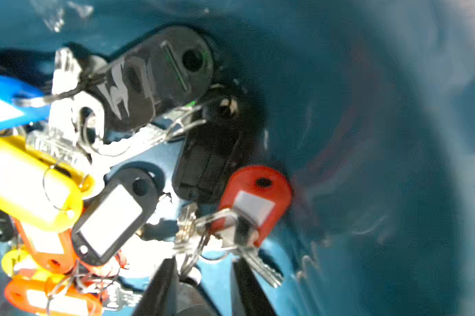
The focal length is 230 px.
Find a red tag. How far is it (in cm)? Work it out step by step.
Pixel: (258, 190)
Opposite edges: (228, 180), (279, 218)
Size in the image = √((279 - 228)² + (218 - 180)²) = 64 px
Real size ≈ 2.5 cm
Distance = focal length · real size / size in the image = 230 · 2.5 / 64 = 9.0 cm
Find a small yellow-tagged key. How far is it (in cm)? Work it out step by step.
Pixel: (2, 174)
Opposite edges: (3, 211), (34, 157)
Size in the image = √((34 - 3)² + (211 - 157)²) = 62 px
Real size ≈ 2.3 cm
Distance = focal length · real size / size in the image = 230 · 2.3 / 62 = 8.5 cm
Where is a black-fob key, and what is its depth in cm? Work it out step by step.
Pixel: (121, 209)
Opposite edges: (93, 198), (133, 233)
Size in the image = √((133 - 93)² + (233 - 198)²) = 53 px
Real size ≈ 2.1 cm
Distance = focal length · real size / size in the image = 230 · 2.1 / 53 = 9.1 cm
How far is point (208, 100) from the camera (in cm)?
8.2
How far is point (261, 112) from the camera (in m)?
0.084
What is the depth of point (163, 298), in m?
0.077
